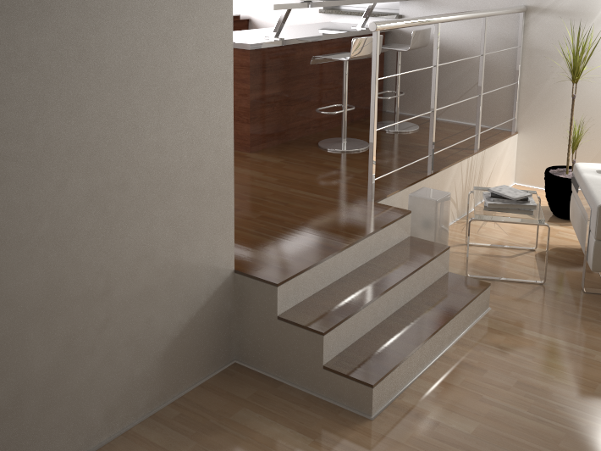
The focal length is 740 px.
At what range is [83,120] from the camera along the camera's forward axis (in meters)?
2.59

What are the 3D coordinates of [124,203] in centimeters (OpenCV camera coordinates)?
(-66, -9, 284)

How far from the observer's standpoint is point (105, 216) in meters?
2.78

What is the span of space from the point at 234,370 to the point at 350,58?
248cm

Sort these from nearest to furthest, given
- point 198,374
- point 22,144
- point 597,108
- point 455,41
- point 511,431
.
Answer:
point 22,144 → point 511,431 → point 198,374 → point 597,108 → point 455,41

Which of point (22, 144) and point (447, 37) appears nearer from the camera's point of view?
point (22, 144)

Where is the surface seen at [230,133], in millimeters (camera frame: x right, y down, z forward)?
(-303, -398, 3215)

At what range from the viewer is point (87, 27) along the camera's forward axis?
8.22 ft

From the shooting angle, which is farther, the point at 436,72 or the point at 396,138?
the point at 396,138

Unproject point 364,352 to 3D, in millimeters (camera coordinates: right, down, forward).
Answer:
(284, 548, 3378)

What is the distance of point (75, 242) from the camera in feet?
8.87

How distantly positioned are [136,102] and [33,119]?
427 millimetres

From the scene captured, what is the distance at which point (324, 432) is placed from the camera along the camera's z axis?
3.11m

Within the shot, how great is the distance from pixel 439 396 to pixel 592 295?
1.44 meters

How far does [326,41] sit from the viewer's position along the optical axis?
5.79 m

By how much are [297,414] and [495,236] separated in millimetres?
2397

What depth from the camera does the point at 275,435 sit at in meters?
3.09

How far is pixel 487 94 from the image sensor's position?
6.13 m

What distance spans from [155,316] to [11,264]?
0.74 metres

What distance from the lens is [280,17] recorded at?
5.29m

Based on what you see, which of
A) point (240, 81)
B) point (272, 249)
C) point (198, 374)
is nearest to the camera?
point (198, 374)

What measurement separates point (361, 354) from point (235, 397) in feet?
1.85

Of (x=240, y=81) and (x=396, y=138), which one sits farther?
(x=396, y=138)
